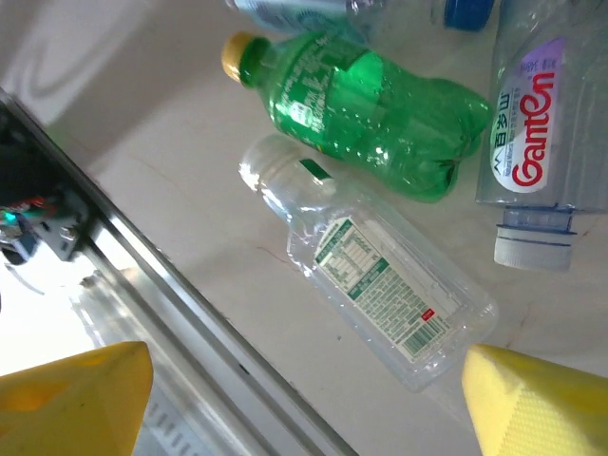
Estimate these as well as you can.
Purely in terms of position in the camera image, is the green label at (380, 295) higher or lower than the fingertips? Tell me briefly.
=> The green label at (380, 295) is higher in the camera image.
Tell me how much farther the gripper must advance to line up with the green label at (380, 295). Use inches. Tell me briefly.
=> Approximately 3.0 in.
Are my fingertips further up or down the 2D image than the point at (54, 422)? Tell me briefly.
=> The fingertips are further up in the 2D image.
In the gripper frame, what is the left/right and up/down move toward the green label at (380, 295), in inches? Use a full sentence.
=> The gripper should go 1.4 in to the right and 1.5 in down.
